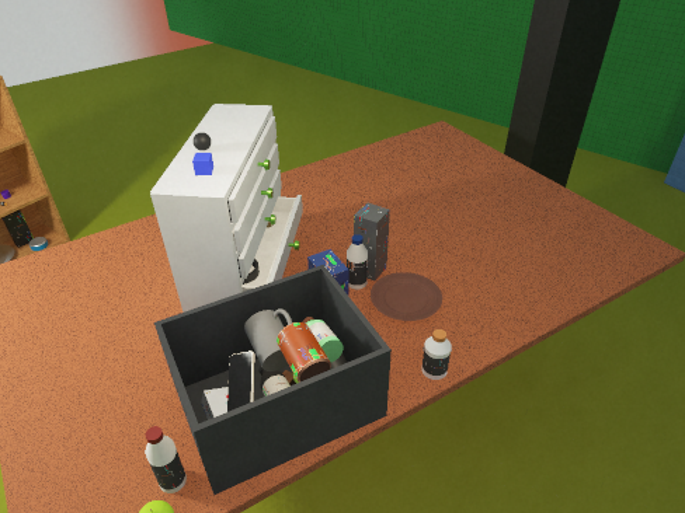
Check if the box at (374, 236) is closer to camera than the can at (302, 351). True or false?
Answer:
false
Is it more than 80 cm from the camera to the bottle at (357, 262)? True or false?
Answer:
true
Check whether the distance from the camera to the plate at (406, 296) is below 300 cm. True or false?
Answer:
true
please estimate depth for point (310, 366)
In centimetres, please. Reply in plain English.
Answer:
Point (310, 366) lies at roughly 105 cm from the camera.
Is the camera closer to point (381, 442) than to point (191, 468)? True or false?
Answer:
false
I'm wondering how far the can at (302, 351) is from the bottle at (357, 262). In centimetres, please. Reply in plain English.
Answer:
The real-world distance between the bottle at (357, 262) and the can at (302, 351) is approximately 46 cm.
Please give distance of the plate at (406, 296) from point (191, 468). In centimetres, please. Reply in plain English.
Answer:
The direct distance between the plate at (406, 296) and point (191, 468) works out to 71 cm.
Is point (499, 447) nearer the camera than point (268, 119), or is it the reverse? Reply in plain English.
Answer:
In this photo, of point (499, 447) and point (268, 119), the one closer to the camera is point (268, 119).
